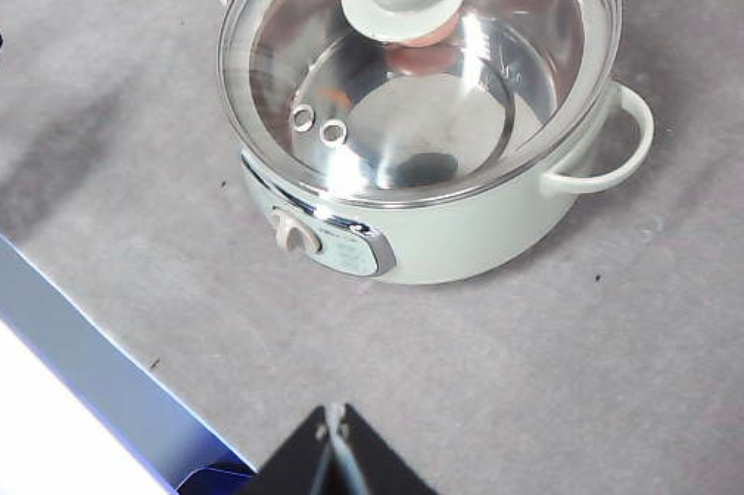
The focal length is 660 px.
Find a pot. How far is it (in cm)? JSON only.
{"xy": [419, 90], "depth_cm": 49.9}
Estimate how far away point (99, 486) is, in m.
0.469
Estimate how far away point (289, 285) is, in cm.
50.5
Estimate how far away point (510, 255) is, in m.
0.441
